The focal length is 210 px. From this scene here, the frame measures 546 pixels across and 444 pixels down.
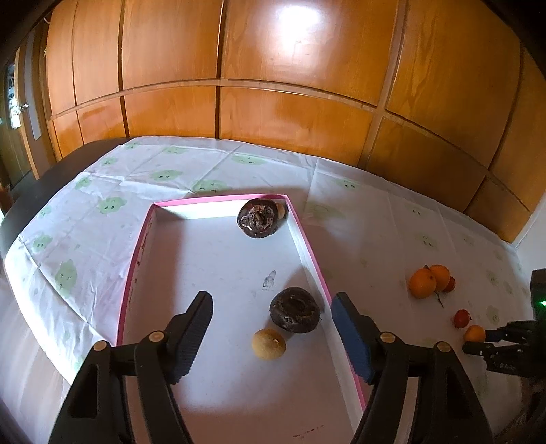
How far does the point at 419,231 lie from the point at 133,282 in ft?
1.48

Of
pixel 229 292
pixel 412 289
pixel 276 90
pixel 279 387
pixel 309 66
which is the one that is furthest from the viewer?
pixel 276 90

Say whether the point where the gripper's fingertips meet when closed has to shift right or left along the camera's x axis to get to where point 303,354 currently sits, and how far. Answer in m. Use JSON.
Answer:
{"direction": "right", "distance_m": 0.029}

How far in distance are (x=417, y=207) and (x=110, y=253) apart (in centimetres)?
57.3

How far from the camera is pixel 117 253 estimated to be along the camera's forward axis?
0.716 ft

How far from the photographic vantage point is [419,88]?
0.28 metres

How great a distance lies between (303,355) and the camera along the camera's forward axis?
0.17 m

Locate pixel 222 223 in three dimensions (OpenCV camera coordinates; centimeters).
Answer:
(-6.3, -1.9, 26.8)

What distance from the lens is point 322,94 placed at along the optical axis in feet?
1.22

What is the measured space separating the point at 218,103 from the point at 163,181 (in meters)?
0.27

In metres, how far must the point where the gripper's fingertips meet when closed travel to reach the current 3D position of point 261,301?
0.07

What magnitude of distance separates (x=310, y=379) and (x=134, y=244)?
25.6cm

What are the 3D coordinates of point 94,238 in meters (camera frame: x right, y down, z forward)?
(-0.262, 0.000, 0.229)

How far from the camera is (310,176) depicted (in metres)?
0.39

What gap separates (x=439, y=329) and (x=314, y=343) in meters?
0.18

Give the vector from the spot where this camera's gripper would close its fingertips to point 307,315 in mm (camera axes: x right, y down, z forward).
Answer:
(30, 30, 36)

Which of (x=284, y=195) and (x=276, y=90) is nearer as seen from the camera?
(x=284, y=195)

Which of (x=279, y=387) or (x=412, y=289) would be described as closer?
(x=279, y=387)

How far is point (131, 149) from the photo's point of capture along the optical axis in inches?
17.13

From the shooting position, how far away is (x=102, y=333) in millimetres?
144

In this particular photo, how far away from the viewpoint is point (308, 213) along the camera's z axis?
307mm

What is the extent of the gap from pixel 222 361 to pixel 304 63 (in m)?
0.52

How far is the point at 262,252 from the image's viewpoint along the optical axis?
0.797ft

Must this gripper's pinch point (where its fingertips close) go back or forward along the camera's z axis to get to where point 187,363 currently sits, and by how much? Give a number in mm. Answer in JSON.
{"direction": "back", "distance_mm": 60}

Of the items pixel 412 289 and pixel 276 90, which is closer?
pixel 412 289

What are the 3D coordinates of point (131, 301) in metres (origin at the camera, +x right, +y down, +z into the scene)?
(-0.134, 0.061, 0.162)

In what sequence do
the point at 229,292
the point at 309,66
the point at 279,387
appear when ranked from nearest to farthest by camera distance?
the point at 279,387 → the point at 229,292 → the point at 309,66
